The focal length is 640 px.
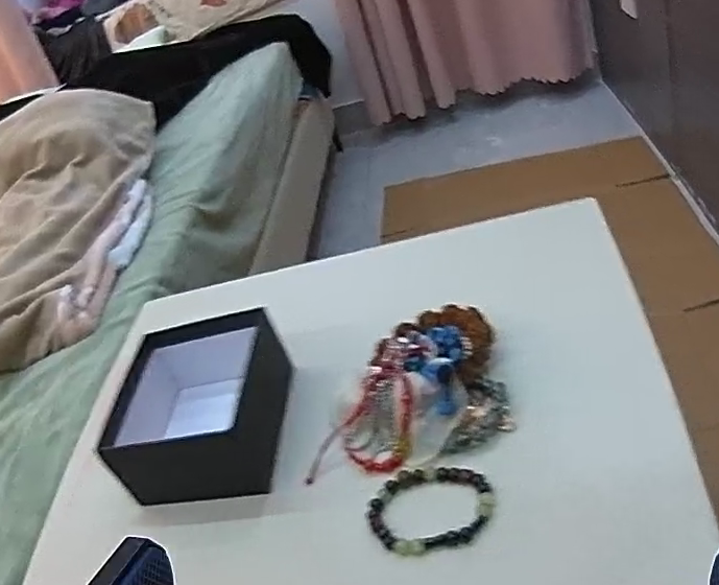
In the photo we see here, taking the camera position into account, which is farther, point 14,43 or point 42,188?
point 14,43

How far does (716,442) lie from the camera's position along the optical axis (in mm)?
759

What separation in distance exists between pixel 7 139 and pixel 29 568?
72.5cm

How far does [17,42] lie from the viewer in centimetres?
181.1

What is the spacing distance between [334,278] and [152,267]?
280 mm

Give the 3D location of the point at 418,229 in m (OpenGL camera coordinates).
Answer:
(0.133, 0.143, -1.450)

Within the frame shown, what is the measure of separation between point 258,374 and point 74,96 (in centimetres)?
77.0

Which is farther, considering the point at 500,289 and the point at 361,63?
the point at 361,63

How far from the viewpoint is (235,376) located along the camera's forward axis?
48.1 cm

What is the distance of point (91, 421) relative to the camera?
50.2cm

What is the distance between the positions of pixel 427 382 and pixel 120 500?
0.768ft

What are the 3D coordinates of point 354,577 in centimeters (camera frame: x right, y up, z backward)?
(-0.5, -14.8, -31.4)

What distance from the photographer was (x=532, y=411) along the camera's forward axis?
1.195 feet

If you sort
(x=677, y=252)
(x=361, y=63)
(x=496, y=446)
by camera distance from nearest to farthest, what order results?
1. (x=496, y=446)
2. (x=677, y=252)
3. (x=361, y=63)

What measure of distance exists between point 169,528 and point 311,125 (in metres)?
1.314

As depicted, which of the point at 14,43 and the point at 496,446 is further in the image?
the point at 14,43

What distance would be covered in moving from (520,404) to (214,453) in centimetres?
18.4

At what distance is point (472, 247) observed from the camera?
0.521m

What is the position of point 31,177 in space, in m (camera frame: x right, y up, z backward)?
(-0.486, 0.178, -0.855)

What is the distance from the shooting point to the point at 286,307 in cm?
54.0

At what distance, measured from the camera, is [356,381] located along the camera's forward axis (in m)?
0.437

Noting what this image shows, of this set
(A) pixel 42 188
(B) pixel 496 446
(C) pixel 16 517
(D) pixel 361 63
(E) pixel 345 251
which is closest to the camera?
(B) pixel 496 446

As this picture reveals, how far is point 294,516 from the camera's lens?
1.184ft
